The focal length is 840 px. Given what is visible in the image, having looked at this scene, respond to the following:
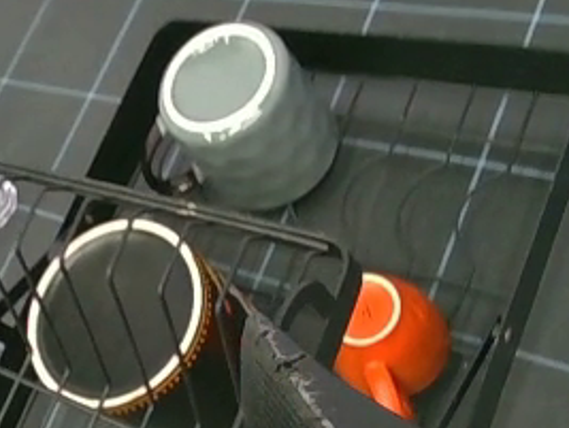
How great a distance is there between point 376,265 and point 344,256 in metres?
0.273

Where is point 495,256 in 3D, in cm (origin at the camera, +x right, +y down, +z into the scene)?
(11.9, 2.5, 50.9)

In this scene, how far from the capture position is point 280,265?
55.1 cm

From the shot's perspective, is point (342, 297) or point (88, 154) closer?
point (342, 297)

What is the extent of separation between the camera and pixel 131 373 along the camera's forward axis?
1.310 feet

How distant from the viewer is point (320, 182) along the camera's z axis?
568 mm

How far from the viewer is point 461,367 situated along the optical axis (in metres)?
0.479

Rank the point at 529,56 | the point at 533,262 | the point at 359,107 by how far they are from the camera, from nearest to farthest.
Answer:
the point at 533,262, the point at 529,56, the point at 359,107

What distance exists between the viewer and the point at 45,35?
2.384 feet

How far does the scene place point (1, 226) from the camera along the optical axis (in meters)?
0.647

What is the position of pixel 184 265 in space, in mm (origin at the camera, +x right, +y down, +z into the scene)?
(-50, 25, 414)

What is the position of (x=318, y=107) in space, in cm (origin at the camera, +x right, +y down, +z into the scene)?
(1.9, -6.5, 52.7)

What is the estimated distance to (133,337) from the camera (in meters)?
0.409

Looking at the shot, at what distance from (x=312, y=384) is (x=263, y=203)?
1.401 ft

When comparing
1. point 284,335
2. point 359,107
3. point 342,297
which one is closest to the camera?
point 284,335

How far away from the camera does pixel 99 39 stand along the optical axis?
69.9 cm

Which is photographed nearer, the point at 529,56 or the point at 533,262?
the point at 533,262

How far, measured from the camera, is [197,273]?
1.340 feet

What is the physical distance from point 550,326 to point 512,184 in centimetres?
9.0

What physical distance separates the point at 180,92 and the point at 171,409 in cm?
19.0

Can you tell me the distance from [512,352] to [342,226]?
140 millimetres

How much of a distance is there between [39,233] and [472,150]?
12.65 inches

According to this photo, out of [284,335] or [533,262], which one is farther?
[533,262]
